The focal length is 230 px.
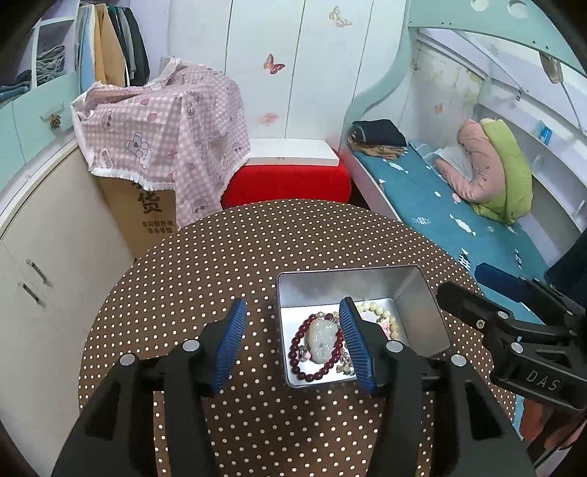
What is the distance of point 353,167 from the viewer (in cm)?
130.3

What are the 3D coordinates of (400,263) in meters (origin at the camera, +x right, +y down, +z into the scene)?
(0.151, 0.025, 0.299)

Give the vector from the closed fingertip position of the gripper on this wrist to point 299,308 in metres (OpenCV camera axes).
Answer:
(0.006, 0.032, 0.106)

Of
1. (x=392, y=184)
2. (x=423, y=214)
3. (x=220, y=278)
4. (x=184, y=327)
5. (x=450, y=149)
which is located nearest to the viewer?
(x=184, y=327)

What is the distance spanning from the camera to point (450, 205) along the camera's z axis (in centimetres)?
99.9

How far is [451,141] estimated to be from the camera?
4.676ft

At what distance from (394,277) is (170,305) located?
0.245 meters

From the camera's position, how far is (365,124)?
1.210 m

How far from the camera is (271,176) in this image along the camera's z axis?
1.176m

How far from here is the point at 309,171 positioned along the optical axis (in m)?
1.204

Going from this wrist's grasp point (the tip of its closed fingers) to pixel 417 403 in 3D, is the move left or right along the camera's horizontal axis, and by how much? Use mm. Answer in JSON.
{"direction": "right", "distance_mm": 35}

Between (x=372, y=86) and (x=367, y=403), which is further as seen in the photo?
(x=372, y=86)

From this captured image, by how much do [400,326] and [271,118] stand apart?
1409 millimetres

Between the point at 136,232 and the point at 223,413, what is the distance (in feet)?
3.209

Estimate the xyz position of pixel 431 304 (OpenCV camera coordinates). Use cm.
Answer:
(13.0, 5.5, 18.1)

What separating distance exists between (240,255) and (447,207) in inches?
44.44

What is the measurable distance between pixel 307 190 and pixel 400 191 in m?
0.530

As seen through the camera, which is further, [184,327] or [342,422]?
[184,327]

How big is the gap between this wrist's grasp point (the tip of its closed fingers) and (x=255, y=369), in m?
0.109

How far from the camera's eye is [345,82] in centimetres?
112.9

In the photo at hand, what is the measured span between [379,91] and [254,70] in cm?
80.6

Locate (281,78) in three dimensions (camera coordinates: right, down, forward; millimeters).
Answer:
(-75, -1002, 1086)

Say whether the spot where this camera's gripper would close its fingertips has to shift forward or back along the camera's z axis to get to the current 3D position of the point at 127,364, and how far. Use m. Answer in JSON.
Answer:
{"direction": "back", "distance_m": 0.074}

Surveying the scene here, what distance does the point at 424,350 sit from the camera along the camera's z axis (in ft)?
0.589

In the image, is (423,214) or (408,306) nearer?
(408,306)

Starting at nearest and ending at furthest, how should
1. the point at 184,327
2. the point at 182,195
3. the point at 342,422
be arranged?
the point at 342,422 → the point at 184,327 → the point at 182,195

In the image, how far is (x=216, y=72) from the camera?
825 mm
